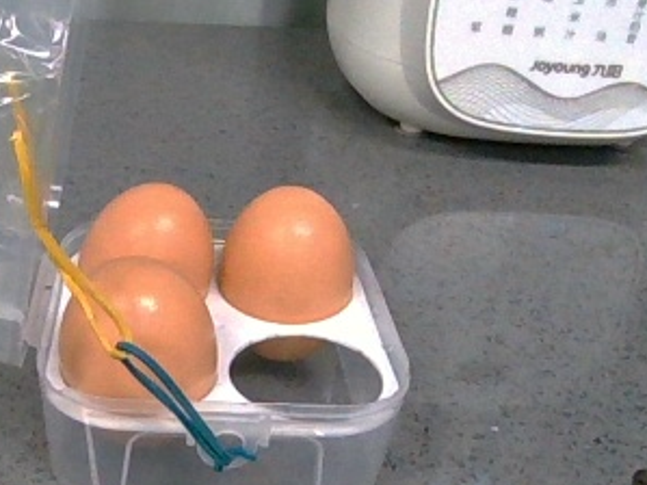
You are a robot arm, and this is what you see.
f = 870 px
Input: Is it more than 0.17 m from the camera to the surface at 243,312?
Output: yes
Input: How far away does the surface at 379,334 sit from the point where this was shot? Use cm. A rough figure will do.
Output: 26 cm
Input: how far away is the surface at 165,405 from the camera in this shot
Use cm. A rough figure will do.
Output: 21 cm
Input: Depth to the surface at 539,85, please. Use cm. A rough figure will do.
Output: 46 cm
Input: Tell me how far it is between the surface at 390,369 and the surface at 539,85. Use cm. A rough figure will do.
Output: 26 cm
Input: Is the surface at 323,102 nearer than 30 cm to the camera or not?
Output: no
